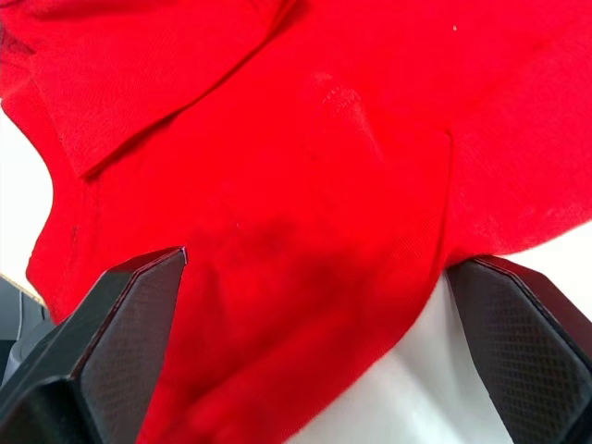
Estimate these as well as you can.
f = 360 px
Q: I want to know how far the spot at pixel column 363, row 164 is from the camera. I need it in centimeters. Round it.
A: 11 centimeters
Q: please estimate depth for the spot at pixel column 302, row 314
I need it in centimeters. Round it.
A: 10 centimeters
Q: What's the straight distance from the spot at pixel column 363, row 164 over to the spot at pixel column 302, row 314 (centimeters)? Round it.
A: 5 centimeters
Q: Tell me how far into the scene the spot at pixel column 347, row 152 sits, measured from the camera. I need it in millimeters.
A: 108 millimeters
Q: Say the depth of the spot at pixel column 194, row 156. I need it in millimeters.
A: 121 millimeters
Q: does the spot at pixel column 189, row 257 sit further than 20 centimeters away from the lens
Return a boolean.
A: False
